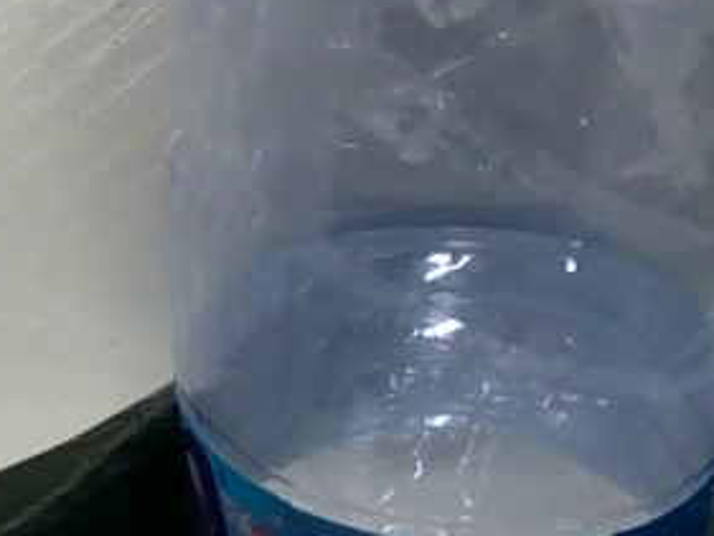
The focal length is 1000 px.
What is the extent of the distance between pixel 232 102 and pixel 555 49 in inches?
1.65

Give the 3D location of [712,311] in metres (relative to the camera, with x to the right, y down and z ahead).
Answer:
(0.054, 0.007, 0.145)

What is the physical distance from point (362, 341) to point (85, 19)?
0.052 meters

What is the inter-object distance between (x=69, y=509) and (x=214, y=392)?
3.1cm

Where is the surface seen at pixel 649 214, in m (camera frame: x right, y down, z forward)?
(0.041, -0.007, 0.135)

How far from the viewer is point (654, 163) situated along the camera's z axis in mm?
131

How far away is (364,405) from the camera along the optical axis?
117 millimetres

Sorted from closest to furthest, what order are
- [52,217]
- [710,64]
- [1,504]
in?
[1,504]
[710,64]
[52,217]

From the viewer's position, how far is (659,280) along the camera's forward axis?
139 mm

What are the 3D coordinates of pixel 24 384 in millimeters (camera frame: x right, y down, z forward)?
(-52, 19, 166)

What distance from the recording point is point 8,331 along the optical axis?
15.9cm

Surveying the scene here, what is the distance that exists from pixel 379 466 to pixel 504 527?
1.7 centimetres

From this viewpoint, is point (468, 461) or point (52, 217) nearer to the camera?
point (468, 461)

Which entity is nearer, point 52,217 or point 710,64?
point 710,64

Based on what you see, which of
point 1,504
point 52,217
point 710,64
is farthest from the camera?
point 52,217

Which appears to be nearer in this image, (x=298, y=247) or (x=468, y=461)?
(x=468, y=461)

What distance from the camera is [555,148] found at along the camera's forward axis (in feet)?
0.427

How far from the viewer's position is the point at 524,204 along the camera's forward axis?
134 millimetres

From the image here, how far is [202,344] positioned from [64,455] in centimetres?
3.6

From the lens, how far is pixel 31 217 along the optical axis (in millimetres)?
146

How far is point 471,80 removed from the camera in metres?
0.126

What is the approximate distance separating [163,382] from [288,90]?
0.190 ft

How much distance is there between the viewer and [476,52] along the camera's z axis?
124 millimetres
